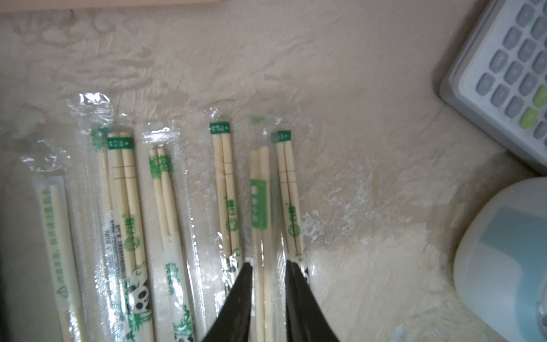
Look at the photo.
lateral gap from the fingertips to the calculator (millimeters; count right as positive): 131
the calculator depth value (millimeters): 112
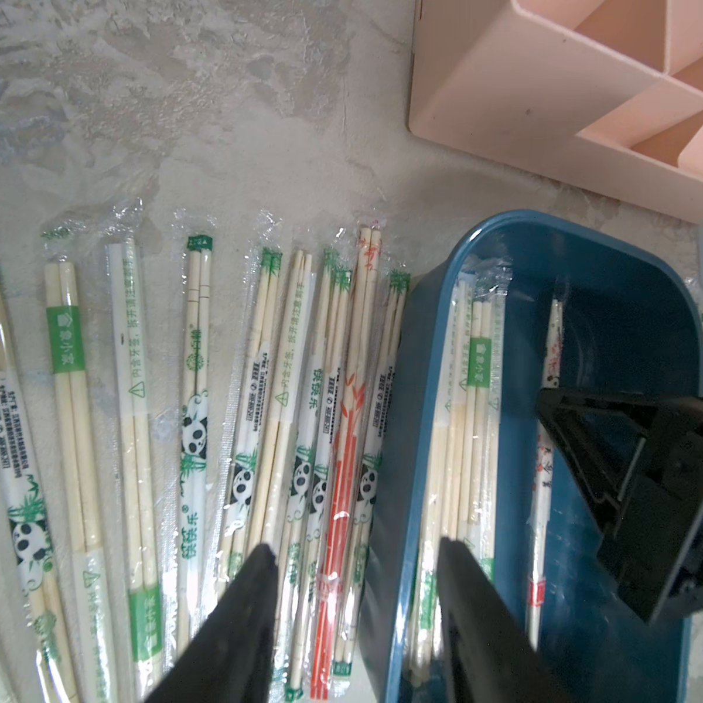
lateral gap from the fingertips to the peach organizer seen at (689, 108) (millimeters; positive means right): 186
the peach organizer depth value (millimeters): 223
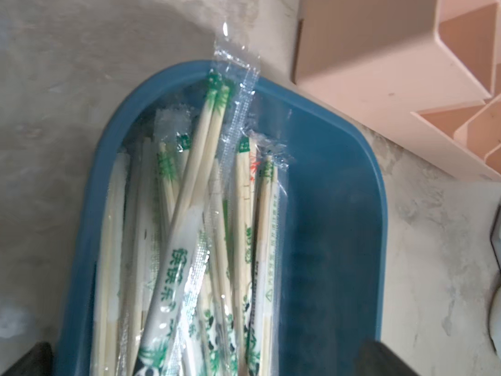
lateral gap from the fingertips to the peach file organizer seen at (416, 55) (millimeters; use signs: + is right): 107
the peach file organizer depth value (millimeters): 160
